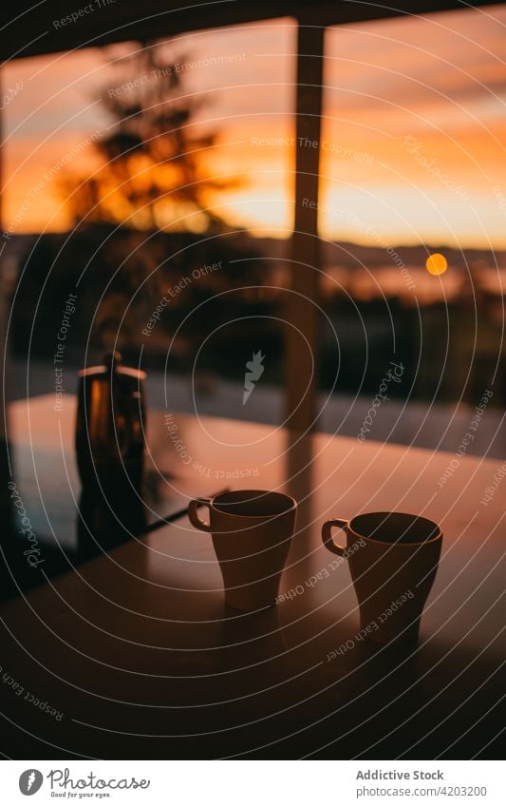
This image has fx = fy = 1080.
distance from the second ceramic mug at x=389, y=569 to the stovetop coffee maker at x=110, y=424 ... 48.7 centimetres.
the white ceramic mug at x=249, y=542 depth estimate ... 105.5 centimetres.
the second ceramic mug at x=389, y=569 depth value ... 101.1 centimetres.
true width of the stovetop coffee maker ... 8.8 centimetres.
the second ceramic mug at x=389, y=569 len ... 12.4 centimetres.
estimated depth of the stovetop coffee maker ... 136.4 centimetres.
